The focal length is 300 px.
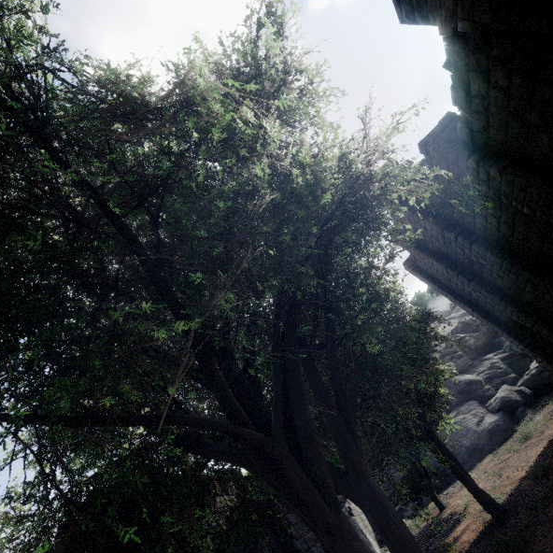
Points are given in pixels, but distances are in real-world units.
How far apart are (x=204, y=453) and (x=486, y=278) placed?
52.8ft

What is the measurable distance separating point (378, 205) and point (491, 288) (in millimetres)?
13021

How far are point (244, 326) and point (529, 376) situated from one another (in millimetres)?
26330

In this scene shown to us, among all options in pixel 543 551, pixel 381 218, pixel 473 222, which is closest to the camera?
pixel 381 218

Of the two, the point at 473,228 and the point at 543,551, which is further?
the point at 473,228

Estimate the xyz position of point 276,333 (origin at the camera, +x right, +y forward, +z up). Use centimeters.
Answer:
(-1, 436, -84)

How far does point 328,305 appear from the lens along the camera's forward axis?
550 centimetres

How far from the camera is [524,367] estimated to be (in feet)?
88.9

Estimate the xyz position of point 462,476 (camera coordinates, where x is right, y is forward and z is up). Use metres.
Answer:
(7.61, 11.91, -8.21)

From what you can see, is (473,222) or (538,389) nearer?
(473,222)

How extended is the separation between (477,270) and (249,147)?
14.9 m

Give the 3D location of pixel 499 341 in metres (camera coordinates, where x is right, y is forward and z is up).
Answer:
(23.59, 31.26, -6.94)

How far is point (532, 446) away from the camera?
1520 cm

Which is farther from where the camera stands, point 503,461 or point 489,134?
point 503,461

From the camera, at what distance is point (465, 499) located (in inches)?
616

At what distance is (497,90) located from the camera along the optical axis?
6.72m

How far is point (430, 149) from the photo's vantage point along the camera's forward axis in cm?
957

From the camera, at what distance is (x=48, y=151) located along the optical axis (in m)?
2.52

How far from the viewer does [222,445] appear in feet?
12.9

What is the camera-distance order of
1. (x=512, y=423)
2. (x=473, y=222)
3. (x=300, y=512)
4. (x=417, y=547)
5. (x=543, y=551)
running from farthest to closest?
(x=512, y=423) → (x=473, y=222) → (x=543, y=551) → (x=417, y=547) → (x=300, y=512)

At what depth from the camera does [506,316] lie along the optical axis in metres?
16.9

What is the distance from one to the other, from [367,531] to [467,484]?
13.2 meters

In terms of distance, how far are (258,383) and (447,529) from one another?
16.5m
